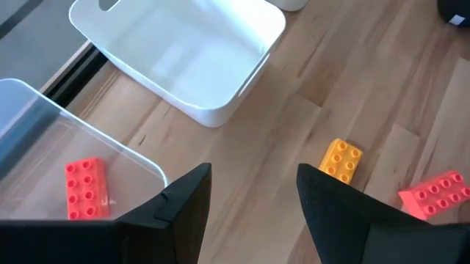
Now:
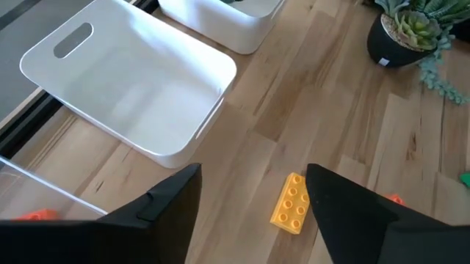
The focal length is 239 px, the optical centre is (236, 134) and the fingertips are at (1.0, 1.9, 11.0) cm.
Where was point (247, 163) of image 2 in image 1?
[288, 127]
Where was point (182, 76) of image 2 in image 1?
[224, 34]
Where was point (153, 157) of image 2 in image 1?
[192, 115]
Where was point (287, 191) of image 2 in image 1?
[330, 158]
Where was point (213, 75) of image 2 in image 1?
[256, 32]
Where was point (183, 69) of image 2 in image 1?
[226, 26]
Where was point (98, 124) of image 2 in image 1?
[141, 78]
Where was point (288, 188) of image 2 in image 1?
[331, 154]
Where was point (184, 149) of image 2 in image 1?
[227, 105]
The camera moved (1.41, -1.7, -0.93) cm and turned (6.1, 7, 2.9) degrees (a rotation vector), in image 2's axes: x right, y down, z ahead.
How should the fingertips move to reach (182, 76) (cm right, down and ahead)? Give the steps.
Same point in image 1: (224, 34)
Lens distortion: small, but the point shifts too little to triangulate reliably
Depth ≈ 33.6 cm
Right of the camera = (x - centre x) × depth / focal length = (182 - 236) × 33.6 / 239 = -7.6 cm
Down from the camera = (y - centre y) × depth / focal length = (76 - 134) × 33.6 / 239 = -8.2 cm
Offset = (right, down, depth) - fingertips = (-7.6, -8.2, 33.6) - (1.0, 1.9, 11.0) = (-8.6, -10.1, 22.6) cm
Would the fingertips close on that exact spot? no
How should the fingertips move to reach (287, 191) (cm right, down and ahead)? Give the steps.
Same point in image 1: (330, 158)
Lens distortion: small, but the point shifts too little to triangulate reliably
Depth ≈ 27.7 cm
Right of the camera = (x - centre x) × depth / focal length = (287 - 236) × 27.7 / 239 = 5.9 cm
Down from the camera = (y - centre y) × depth / focal length = (191 - 134) × 27.7 / 239 = 6.6 cm
Offset = (right, down, depth) - fingertips = (5.9, 6.6, 27.7) - (1.0, 1.9, 11.0) = (4.9, 4.7, 16.7) cm
Would the fingertips close on that exact spot? no
